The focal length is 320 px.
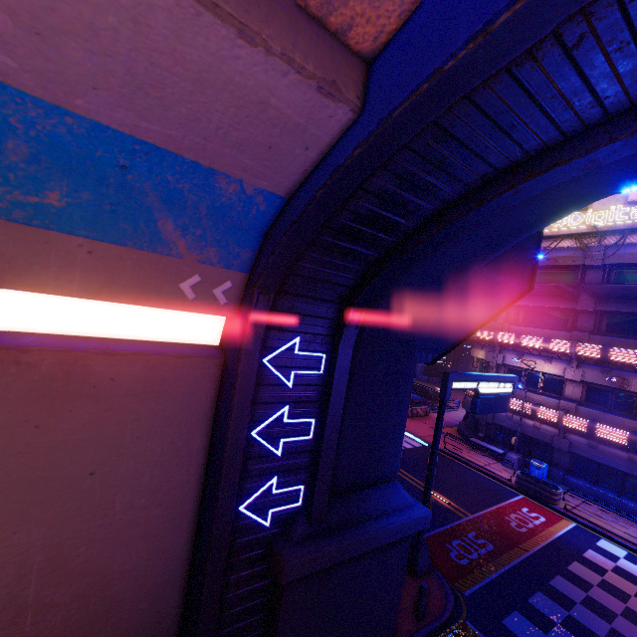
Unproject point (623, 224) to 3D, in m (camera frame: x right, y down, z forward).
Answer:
(18.45, -5.69, 19.27)

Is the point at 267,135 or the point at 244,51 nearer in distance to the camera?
the point at 244,51

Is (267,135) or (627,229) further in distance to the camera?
(627,229)

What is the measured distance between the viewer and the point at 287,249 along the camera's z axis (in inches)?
191

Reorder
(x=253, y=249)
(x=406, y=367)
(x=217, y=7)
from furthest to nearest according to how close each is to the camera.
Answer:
(x=406, y=367)
(x=253, y=249)
(x=217, y=7)

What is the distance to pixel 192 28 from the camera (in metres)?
2.60

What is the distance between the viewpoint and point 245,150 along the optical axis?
12.4 ft

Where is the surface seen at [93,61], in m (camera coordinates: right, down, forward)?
(-1.95, -2.22, 2.75)

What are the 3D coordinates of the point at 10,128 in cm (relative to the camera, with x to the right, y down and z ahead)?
(-306, -189, 317)

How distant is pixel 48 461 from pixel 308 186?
5489 mm

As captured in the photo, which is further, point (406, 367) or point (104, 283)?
point (406, 367)

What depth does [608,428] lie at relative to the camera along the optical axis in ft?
62.0

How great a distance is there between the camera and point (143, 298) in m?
4.89

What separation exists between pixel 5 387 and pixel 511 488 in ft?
79.7

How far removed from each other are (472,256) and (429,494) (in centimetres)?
913

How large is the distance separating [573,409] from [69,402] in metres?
26.5

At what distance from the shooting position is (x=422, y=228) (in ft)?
17.2

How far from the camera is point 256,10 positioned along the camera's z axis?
2.66 meters

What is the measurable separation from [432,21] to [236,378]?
513 centimetres

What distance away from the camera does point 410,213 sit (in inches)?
195

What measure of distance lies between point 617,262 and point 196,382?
1020 inches

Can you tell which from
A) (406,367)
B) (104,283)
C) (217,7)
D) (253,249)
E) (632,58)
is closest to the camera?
(217,7)

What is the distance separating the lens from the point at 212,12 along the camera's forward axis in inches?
98.7
